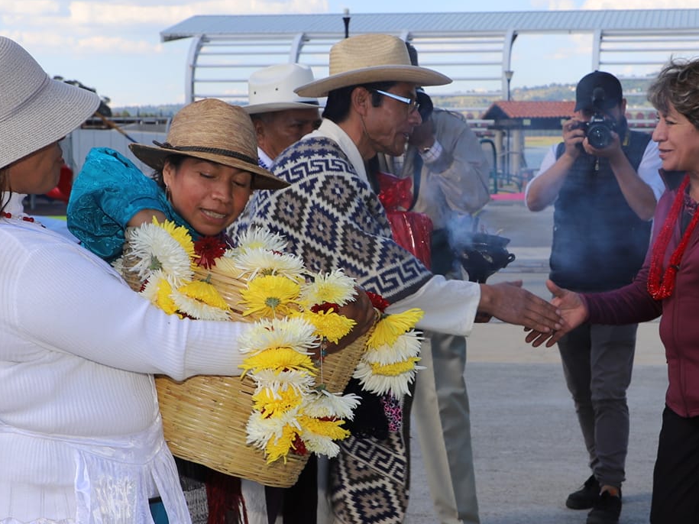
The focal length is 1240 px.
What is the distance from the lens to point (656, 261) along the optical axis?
393 centimetres

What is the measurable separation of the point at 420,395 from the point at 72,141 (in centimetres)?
2980

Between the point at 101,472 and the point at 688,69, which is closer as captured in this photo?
the point at 101,472

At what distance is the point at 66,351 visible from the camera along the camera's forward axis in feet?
7.75

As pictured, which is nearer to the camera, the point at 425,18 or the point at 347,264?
the point at 347,264

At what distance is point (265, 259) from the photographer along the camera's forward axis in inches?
108

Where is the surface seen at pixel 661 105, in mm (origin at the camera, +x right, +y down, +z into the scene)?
(946, -477, 3703)

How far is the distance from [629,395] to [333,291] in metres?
6.48

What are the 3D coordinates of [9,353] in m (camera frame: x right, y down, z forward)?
(-0.63, 0.17, 2.36)

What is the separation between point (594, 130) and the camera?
552 centimetres

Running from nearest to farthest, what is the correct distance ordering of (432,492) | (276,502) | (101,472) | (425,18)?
(101,472) < (276,502) < (432,492) < (425,18)

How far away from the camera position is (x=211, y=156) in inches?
117

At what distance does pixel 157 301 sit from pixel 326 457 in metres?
1.16

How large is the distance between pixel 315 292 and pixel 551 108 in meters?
37.8

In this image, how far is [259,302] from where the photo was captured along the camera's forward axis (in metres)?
2.64

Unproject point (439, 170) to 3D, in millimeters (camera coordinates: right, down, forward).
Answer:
(484, -488, 6614)

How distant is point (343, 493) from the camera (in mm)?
3567

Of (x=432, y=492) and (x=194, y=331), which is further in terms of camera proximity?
(x=432, y=492)

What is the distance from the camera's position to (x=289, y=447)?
269 centimetres

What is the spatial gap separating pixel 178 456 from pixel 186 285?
0.37m

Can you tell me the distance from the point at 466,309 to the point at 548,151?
11.4ft

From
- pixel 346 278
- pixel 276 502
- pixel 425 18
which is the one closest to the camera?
pixel 346 278

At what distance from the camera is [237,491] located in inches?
117
